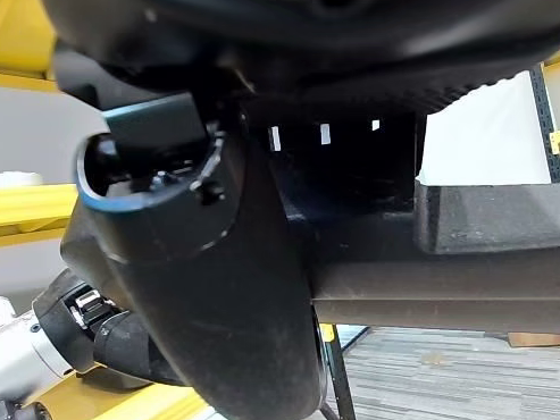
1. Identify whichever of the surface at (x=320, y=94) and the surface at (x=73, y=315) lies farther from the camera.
The surface at (x=73, y=315)
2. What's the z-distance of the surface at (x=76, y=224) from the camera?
4.8in
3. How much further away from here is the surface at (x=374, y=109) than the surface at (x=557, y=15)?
0.8in
